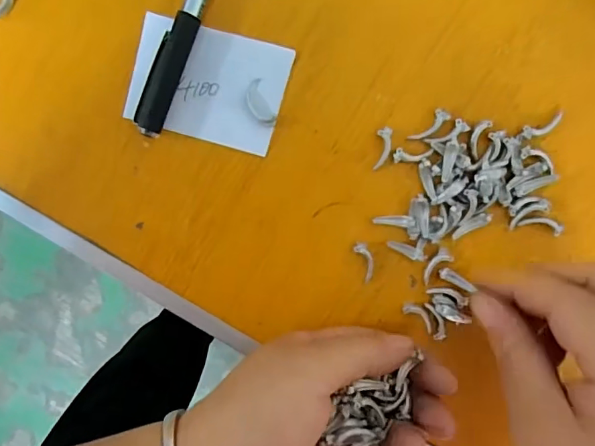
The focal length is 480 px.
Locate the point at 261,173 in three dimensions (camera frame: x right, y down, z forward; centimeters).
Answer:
(-1.8, -2.5, 23.9)

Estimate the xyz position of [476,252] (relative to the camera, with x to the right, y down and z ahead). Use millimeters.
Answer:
(89, 15, 249)

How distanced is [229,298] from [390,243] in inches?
3.41

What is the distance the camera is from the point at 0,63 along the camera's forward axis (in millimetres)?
224

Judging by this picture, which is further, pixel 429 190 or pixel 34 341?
pixel 34 341

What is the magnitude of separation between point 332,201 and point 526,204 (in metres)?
0.09

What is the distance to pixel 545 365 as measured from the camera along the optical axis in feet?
0.65

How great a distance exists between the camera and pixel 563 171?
0.24 metres

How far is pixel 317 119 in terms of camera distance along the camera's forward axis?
0.772 ft

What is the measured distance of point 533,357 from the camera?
0.655ft

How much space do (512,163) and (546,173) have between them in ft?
0.06

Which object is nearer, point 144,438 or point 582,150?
point 144,438

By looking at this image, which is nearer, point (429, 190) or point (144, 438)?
point (144, 438)

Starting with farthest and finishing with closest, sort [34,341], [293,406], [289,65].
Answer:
1. [34,341]
2. [289,65]
3. [293,406]

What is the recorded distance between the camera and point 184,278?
0.800 feet

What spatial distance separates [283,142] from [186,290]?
91 mm

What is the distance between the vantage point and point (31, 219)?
0.770ft

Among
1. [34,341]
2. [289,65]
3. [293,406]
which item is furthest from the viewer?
[34,341]

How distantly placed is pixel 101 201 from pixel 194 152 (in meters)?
0.05

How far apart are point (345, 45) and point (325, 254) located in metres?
0.10

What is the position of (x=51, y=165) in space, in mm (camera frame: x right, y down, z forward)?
(-123, -29, 232)

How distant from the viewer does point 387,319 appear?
0.823 ft

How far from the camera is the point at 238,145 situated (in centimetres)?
23.6
